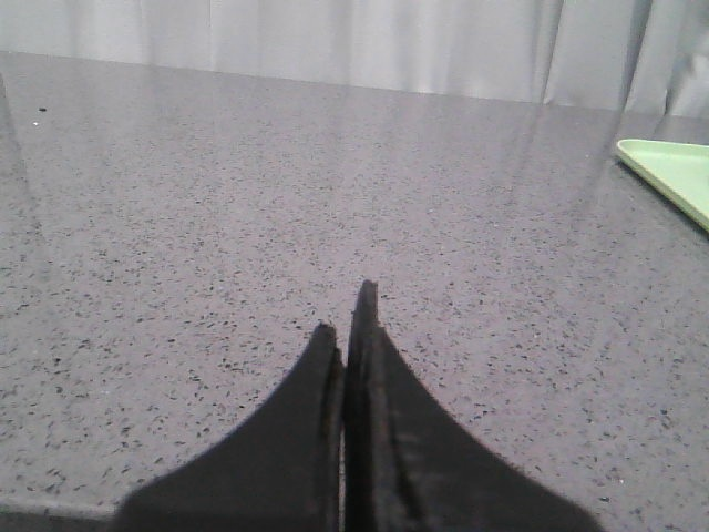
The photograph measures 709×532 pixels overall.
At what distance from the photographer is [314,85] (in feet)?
2.373

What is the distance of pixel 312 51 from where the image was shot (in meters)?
0.720

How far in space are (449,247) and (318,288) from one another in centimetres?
9.5

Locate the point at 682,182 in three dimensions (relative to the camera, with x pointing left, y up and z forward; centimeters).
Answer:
(-28.5, 5.1, 47.6)

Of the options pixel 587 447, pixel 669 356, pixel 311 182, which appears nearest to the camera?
pixel 587 447

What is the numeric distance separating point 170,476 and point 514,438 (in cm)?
16.5

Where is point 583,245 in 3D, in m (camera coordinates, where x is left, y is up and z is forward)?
(-0.146, -0.003, 0.350)

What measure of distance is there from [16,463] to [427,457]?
16.1 cm

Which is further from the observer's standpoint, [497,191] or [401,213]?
[497,191]

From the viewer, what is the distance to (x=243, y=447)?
2.78 inches

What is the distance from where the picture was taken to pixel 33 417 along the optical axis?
190 millimetres

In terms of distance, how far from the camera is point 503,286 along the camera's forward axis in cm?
29.6

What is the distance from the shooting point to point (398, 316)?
0.262 metres

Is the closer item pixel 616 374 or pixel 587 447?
pixel 587 447

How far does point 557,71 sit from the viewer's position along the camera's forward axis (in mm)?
720

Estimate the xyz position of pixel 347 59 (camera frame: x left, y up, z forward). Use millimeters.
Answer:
(11, 242, 724)

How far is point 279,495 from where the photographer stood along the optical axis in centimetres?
5.9

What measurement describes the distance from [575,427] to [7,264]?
0.273m

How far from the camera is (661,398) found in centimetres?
22.6

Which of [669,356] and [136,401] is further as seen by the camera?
[669,356]

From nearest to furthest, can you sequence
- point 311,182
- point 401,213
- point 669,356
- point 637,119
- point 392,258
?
point 669,356
point 392,258
point 401,213
point 311,182
point 637,119

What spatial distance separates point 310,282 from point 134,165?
0.204 meters

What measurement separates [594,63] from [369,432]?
0.749m
